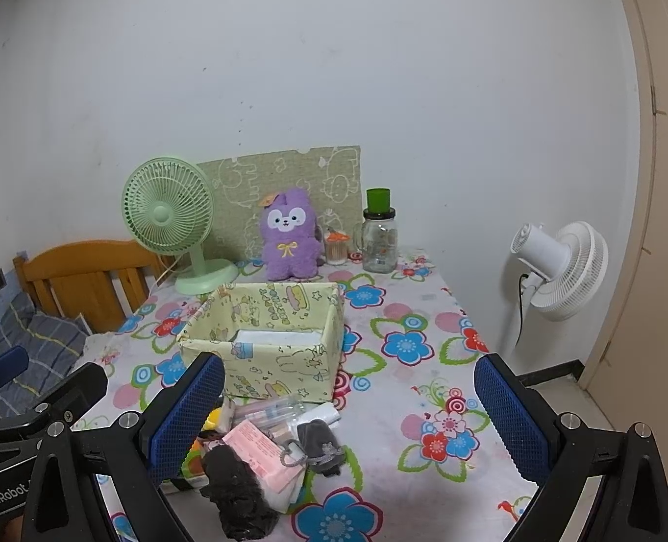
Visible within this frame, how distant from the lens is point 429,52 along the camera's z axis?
585mm

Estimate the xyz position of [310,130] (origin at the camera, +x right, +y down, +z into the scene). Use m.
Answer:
(-0.059, -0.343, 0.681)

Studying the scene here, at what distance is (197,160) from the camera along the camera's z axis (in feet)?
2.303

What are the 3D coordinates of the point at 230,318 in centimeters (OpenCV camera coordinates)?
(-17.0, 7.7, 47.1)

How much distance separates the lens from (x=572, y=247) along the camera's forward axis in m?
0.605

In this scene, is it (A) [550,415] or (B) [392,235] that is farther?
(B) [392,235]

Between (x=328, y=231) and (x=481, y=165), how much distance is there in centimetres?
45.2

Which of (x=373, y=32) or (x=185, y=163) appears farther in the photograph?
(x=373, y=32)

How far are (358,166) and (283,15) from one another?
0.456 metres

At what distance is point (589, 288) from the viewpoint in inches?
20.51

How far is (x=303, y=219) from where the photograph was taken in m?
0.688

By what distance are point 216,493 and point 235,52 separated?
0.851 metres

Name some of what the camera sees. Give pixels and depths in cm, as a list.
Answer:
- flowered cloth [400,341]: 45.8 cm
- grey pouch [319,443]: 26.0 cm
- white floor fan [562,267]: 61.1 cm
- pink pack [263,458]: 25.4 cm
- purple plush toy [290,240]: 66.9 cm
- pale yellow fabric storage box [273,360]: 32.5 cm

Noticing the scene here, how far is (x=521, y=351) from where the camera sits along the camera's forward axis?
101.0 cm

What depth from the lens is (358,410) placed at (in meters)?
0.344

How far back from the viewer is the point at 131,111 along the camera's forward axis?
0.626 m

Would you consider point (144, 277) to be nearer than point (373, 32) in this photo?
No

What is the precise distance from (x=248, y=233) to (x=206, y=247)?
0.446 ft
